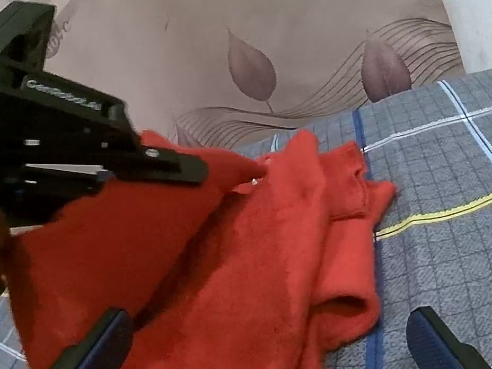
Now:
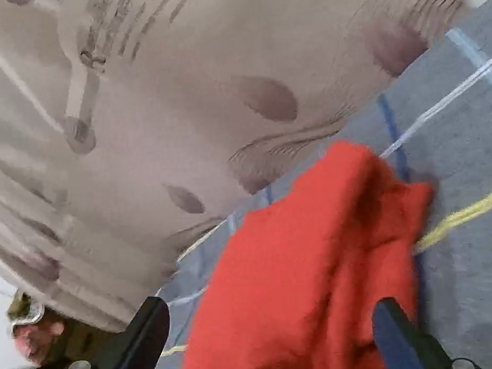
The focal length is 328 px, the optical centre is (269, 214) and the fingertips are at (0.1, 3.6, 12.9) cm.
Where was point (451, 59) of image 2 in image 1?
[437, 100]
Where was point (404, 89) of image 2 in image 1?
[383, 110]
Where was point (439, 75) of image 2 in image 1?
[421, 109]
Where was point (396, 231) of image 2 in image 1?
[357, 218]
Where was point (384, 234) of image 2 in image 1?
[345, 217]
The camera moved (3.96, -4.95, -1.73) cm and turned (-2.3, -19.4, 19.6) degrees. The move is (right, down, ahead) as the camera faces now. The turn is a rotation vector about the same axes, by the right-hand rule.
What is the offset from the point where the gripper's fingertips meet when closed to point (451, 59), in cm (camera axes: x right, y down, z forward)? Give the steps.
Match in image 1: (437, 100)
Lens distortion: too large to triangulate
Depth by eye ≈ 23.1 cm
Right of the camera ≈ 15.9 cm
Down from the camera ≈ -13.6 cm
From the fingertips = (right, down, depth) − fingertips = (15.9, -13.6, 23.1) − (0.1, 3.6, 12.9) = (15.8, -17.2, 10.2) cm
Between the fingers? no
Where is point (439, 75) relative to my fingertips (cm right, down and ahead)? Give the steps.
Match in image 1: (421, 109)
Lens distortion: too large to triangulate
Depth by eye ≈ 24.0 cm
Right of the camera ≈ 14.8 cm
Down from the camera ≈ -12.1 cm
From the fingertips = (right, down, depth) − fingertips = (14.8, -12.1, 24.0) − (0.1, 3.6, 12.9) = (14.7, -15.7, 11.1) cm
Between the fingers? no
